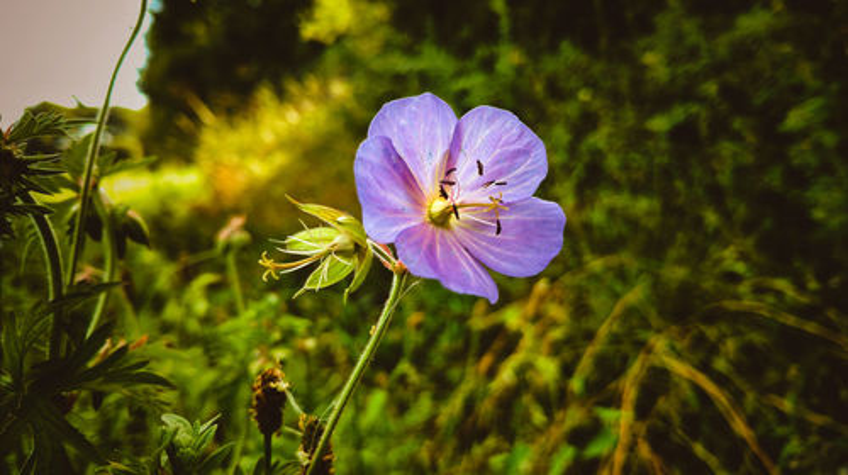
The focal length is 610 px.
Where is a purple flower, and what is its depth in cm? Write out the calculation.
Position in the image: (457, 192)
Endpoints: (370, 126), (548, 262)
Size in pixels = √((548 - 370)² + (262 - 126)²) = 224 px
Physical size ≈ 4.1 cm
Distance from the camera = focal length · physical size / size in pixels = 610 · 4.1 / 224 = 11.2 cm
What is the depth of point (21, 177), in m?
0.10
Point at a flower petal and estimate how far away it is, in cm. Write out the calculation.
Position in the image: (516, 236)
Endpoints: (463, 245), (563, 228)
Size in pixels = √((563 - 463)² + (245 - 228)²) = 101 px
Physical size ≈ 1.8 cm
Distance from the camera = focal length · physical size / size in pixels = 610 · 1.8 / 101 = 10.9 cm
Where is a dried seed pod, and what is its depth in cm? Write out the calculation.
Position in the image: (268, 401)
Endpoints: (267, 435), (270, 368)
Size in pixels = √((270 - 267)² + (435 - 368)²) = 67 px
Physical size ≈ 1.2 cm
Distance from the camera = focal length · physical size / size in pixels = 610 · 1.2 / 67 = 10.9 cm
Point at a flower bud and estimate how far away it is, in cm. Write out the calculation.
Position in the image: (324, 250)
Endpoints: (260, 262), (367, 243)
Size in pixels = √((367 - 260)² + (262 - 243)²) = 109 px
Physical size ≈ 1.8 cm
Distance from the camera = focal length · physical size / size in pixels = 610 · 1.8 / 109 = 10.1 cm
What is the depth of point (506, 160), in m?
0.11
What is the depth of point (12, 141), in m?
0.10
